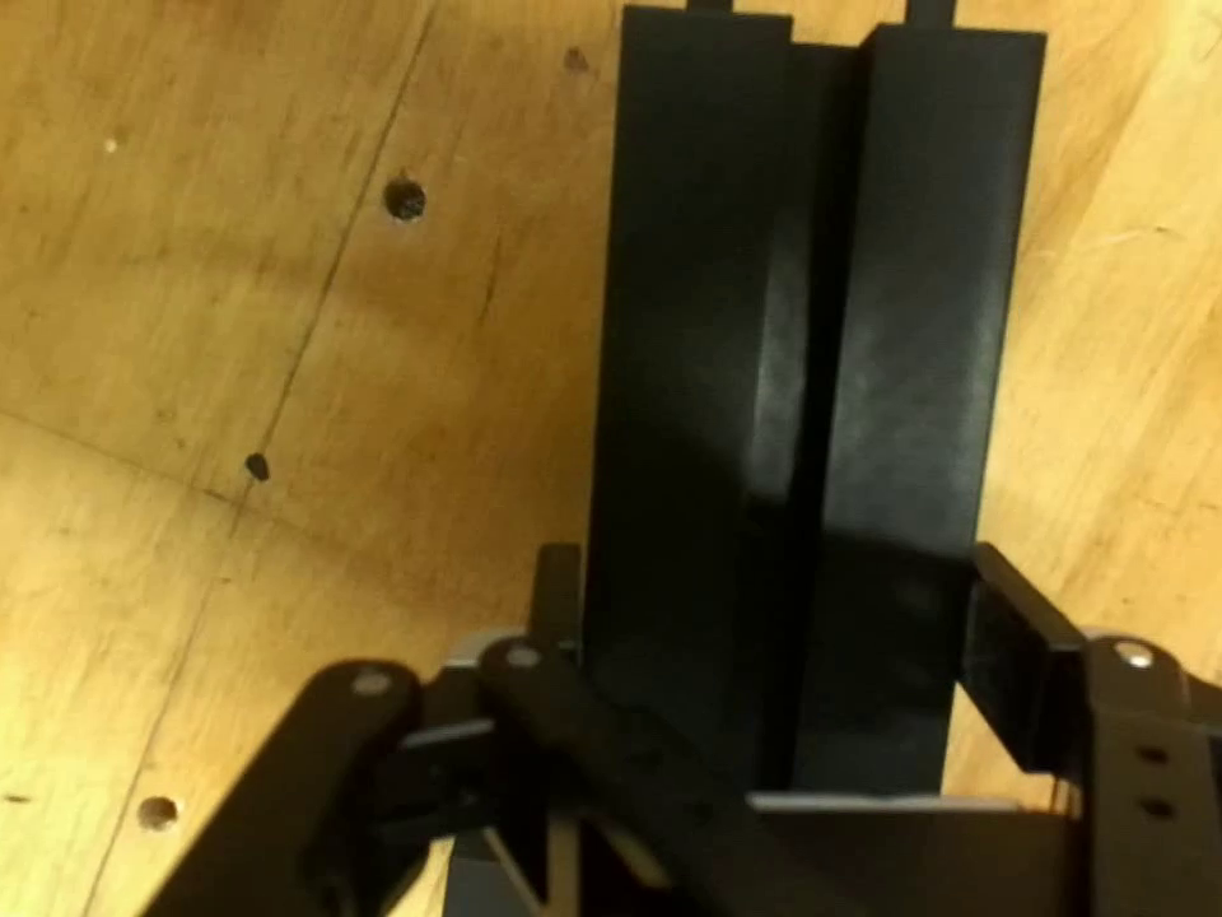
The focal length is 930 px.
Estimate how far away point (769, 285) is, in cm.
16.0
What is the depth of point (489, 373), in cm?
21.7
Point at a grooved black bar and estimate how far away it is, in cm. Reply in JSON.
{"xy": [950, 93], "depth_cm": 14.6}
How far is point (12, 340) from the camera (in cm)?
21.1
